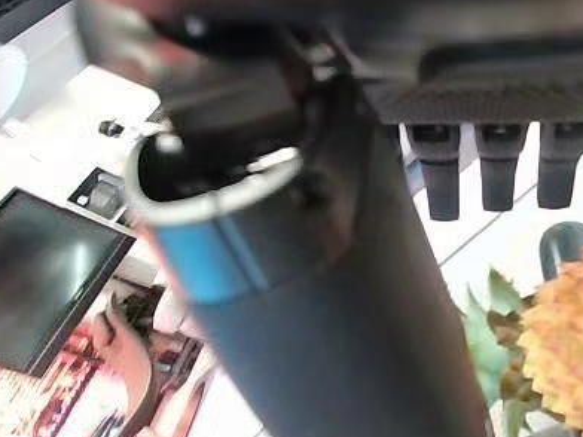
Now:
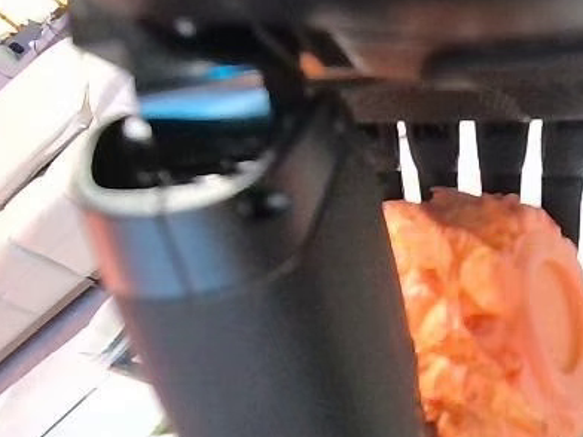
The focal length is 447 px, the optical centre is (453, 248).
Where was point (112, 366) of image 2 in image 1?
hidden
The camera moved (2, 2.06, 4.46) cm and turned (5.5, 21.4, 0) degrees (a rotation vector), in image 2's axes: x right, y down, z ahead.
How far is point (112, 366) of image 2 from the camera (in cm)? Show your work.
Match in image 1: hidden, so can't triangulate
Depth by eye ~ 30.2 cm
